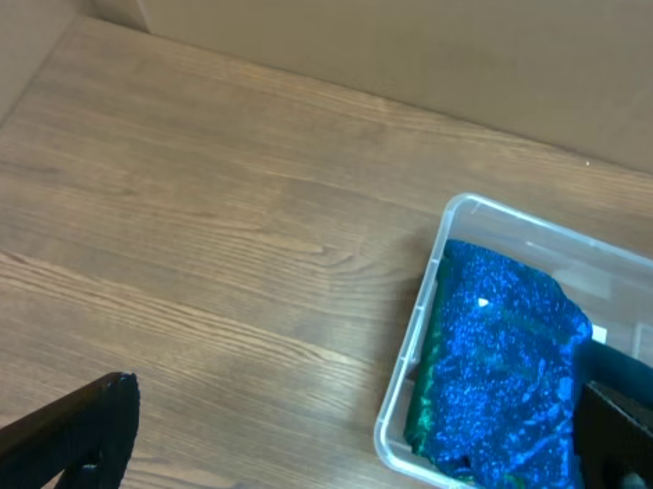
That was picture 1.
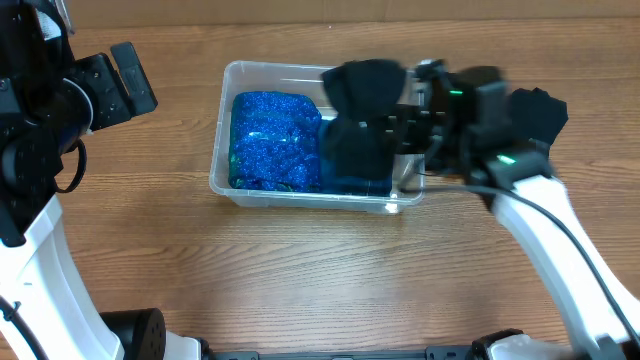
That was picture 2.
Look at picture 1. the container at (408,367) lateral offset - right 5cm
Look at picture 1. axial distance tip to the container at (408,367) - 28cm
